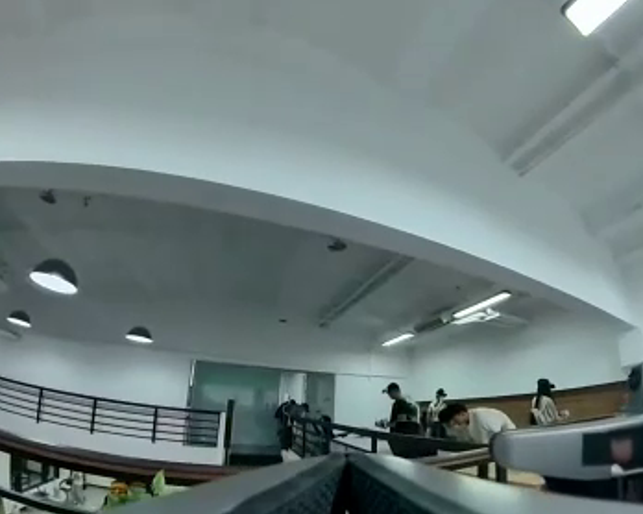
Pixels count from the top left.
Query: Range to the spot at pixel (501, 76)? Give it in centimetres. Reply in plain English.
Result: Depth: 198 centimeters.
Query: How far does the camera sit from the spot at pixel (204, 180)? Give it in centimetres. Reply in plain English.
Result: That's 126 centimeters.
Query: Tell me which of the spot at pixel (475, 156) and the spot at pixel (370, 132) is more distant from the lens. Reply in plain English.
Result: It's the spot at pixel (475, 156).
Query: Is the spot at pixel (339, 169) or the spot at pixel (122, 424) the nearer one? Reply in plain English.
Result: Going with the spot at pixel (339, 169).
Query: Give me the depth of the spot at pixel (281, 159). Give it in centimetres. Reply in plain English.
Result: It's 148 centimeters away.
